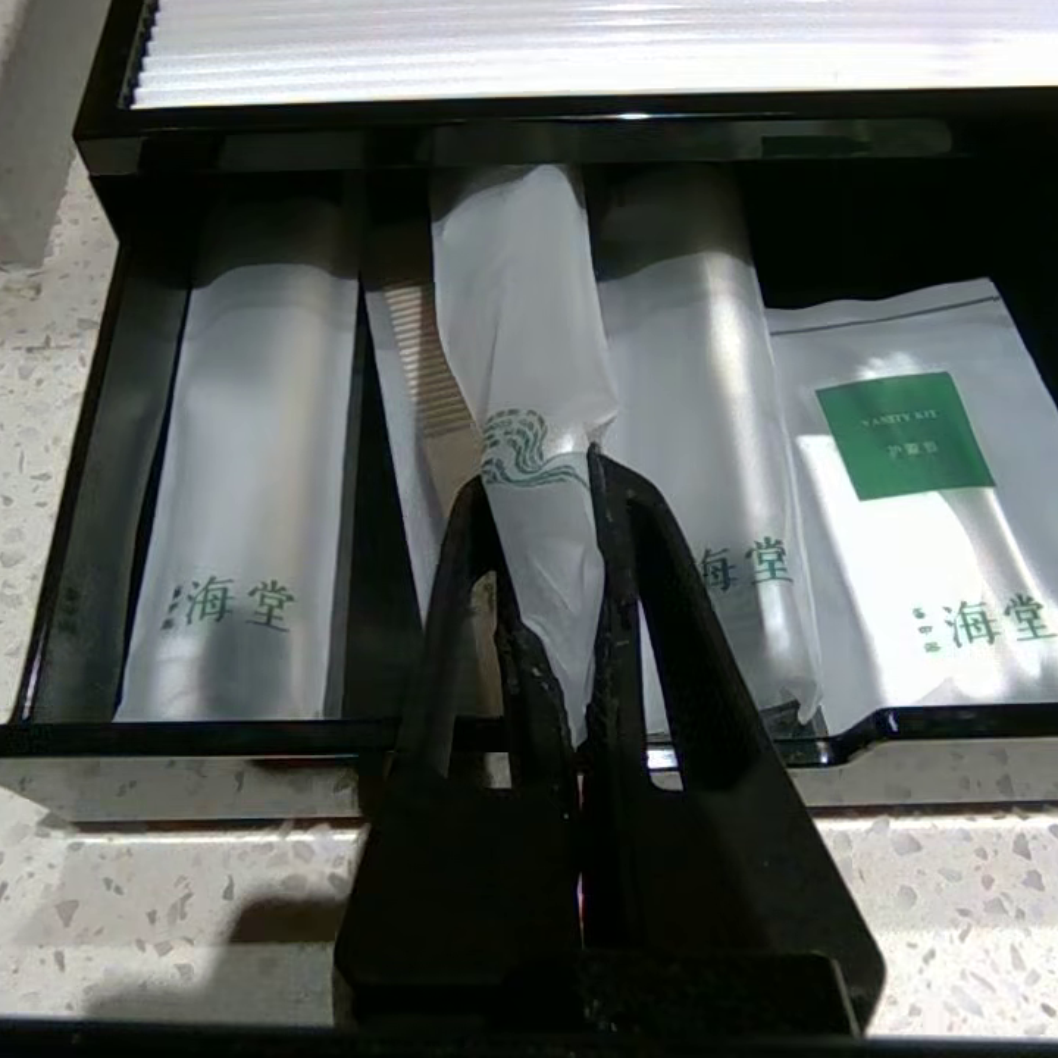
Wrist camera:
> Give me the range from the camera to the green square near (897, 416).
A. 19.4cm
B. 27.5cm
A
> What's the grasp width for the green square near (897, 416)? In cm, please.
2.8cm
